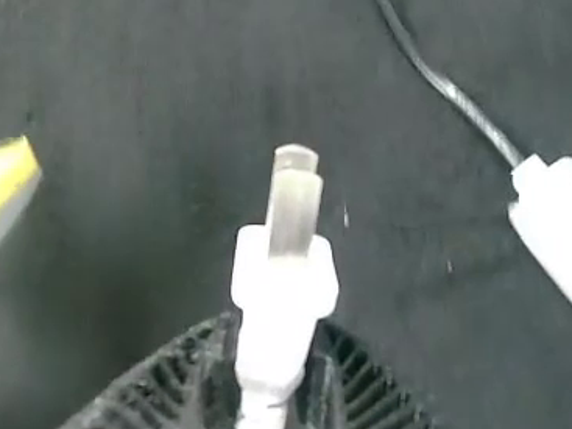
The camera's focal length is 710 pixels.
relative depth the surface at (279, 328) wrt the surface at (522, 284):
-152 mm
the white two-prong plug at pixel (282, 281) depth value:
114 mm
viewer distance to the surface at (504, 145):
269 mm
